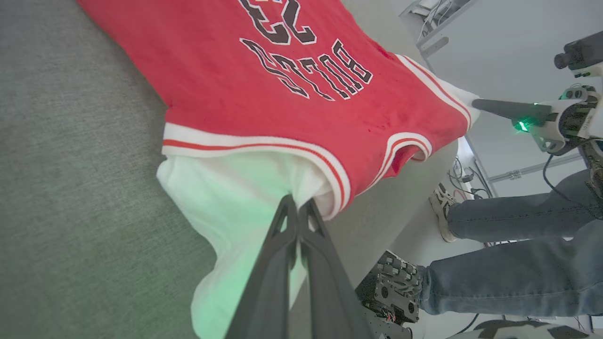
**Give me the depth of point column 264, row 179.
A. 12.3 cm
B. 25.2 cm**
A. 12.3 cm

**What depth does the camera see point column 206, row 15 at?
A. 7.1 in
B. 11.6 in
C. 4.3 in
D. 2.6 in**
A. 7.1 in

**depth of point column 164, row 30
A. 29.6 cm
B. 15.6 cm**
B. 15.6 cm

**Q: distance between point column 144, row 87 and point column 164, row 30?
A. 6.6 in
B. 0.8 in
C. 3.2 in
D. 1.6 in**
D. 1.6 in

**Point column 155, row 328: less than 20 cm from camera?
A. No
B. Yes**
B. Yes

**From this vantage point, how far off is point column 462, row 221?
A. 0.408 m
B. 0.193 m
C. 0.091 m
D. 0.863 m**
D. 0.863 m

